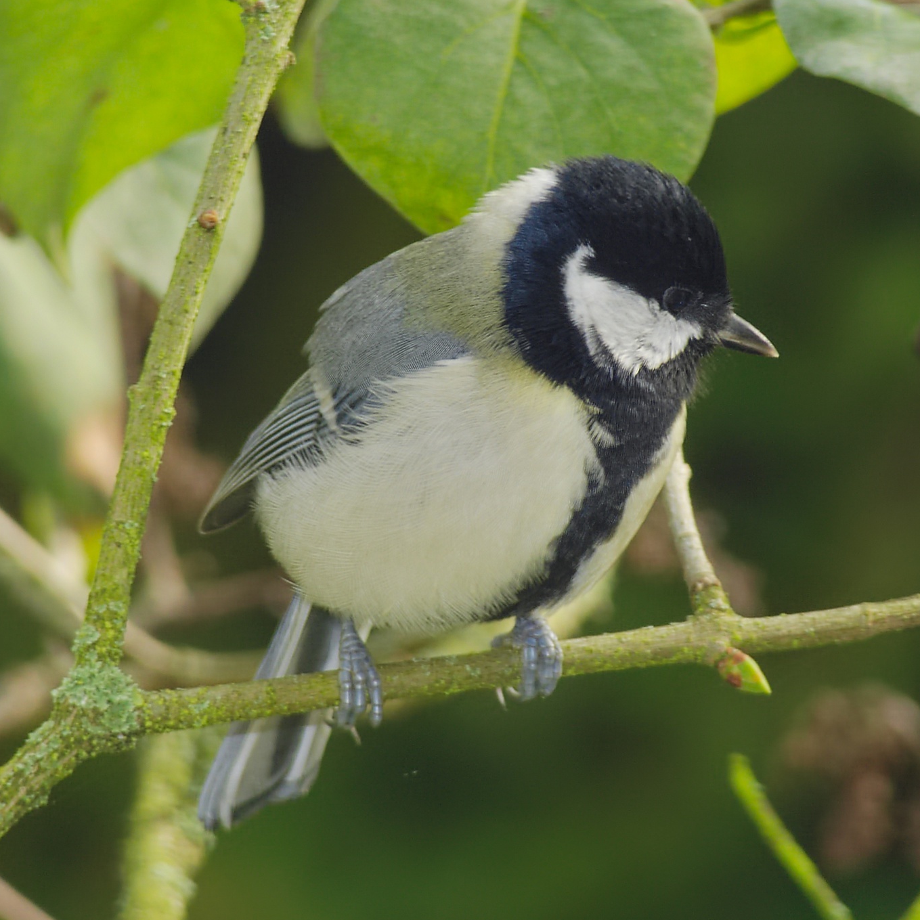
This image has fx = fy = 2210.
Of point 144,110 and the tree branch at 211,235, the camera is closer to the tree branch at 211,235.
The camera is separated from the green branch at 679,634 by 32.4 centimetres.
The green branch at 679,634 and the tree branch at 211,235 are 9.0 centimetres apart.
In this image, the depth of the bird is roughly 35.9 centimetres.
The distance from the camera to point 521,141 is 34.0 centimetres.
